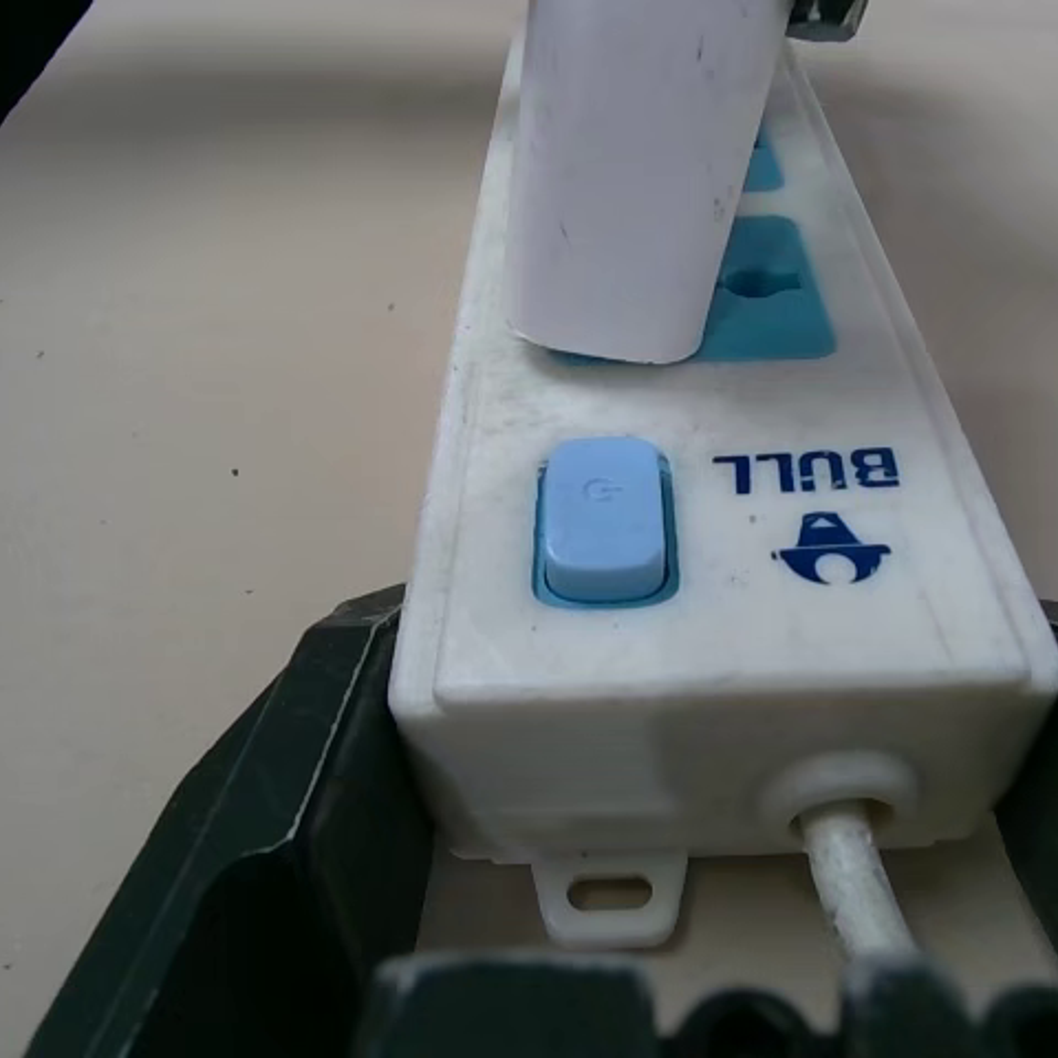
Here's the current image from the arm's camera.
Which side of the power strip, left or right in the camera view, faces away from the blue switch?
Right.

Is it wrong to say the power strip isn't to the right of the blue switch?
Yes.

